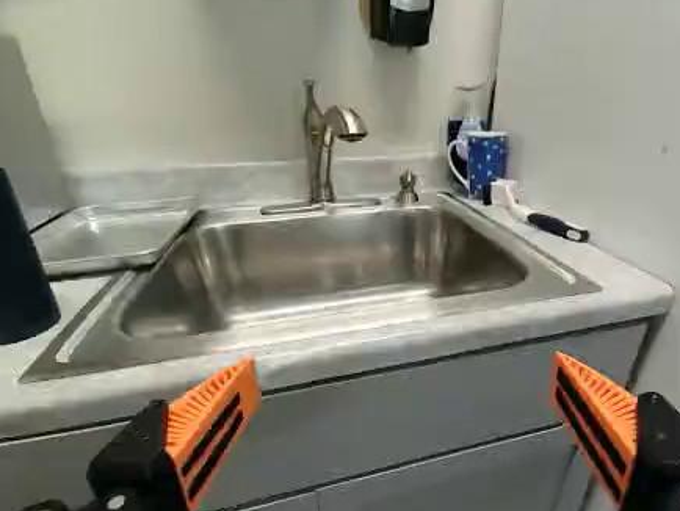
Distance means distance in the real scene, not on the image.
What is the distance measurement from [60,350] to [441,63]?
34.12 inches

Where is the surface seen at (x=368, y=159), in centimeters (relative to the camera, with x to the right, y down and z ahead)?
(7.2, -22.7, 91.1)

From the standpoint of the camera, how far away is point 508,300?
1.413 feet

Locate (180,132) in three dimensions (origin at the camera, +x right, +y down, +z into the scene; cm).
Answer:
(-32.7, -25.5, 87.1)

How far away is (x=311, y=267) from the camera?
32.67 inches

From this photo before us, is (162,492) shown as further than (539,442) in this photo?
No

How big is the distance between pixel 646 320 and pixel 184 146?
0.91m

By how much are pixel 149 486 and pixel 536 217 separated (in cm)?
68.1

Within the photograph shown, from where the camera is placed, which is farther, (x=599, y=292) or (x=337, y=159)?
(x=337, y=159)

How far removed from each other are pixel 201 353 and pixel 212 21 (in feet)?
2.28

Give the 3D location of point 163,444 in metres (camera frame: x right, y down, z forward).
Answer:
(-0.055, 0.060, 0.124)

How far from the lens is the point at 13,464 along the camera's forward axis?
0.37 m

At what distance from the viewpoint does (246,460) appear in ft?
1.32

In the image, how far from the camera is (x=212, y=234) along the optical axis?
0.78m

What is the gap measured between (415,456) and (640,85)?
574 mm

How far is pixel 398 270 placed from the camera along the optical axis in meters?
0.85

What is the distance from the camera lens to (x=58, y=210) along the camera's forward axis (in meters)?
0.79

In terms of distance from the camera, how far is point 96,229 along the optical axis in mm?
806

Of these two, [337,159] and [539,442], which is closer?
[539,442]

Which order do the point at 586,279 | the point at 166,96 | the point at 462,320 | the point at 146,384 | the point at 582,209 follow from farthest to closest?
the point at 166,96
the point at 582,209
the point at 586,279
the point at 462,320
the point at 146,384

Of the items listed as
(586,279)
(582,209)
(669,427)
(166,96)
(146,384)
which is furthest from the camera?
(166,96)

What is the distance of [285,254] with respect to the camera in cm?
81.9

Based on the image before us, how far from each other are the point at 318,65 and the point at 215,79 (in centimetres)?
21.3
